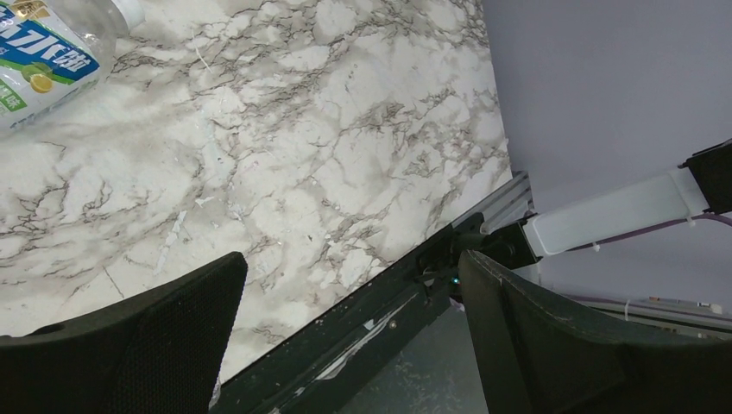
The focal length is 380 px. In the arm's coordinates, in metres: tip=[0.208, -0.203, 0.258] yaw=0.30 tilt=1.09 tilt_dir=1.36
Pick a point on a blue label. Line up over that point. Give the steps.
Blue label: at (31, 47)
Where the gripper would land: (167, 234)
Gap right in the picture ≈ -0.091 m
Gap up in the picture ≈ 0.118 m
Picture right, in the arm's axes = (cos(yaw), sin(yaw)) = (cos(0.30), sin(0.30)) = (0.955, 0.296)
Picture up, in the arm's axes = (-sin(yaw), cos(yaw)) = (-0.296, 0.955)
Move = gap right · picture right + gap up · picture up = -0.091 · (0.955, 0.296) + 0.118 · (-0.296, 0.955) = (-0.122, 0.086) m
New position = tip + move = (0.208, -0.203) + (-0.122, 0.086) = (0.086, -0.117) m
Length of the move = √((-0.122)² + 0.086²) = 0.149 m
Lined up already (within 0.02 m)? 0.149 ≥ 0.02, so no
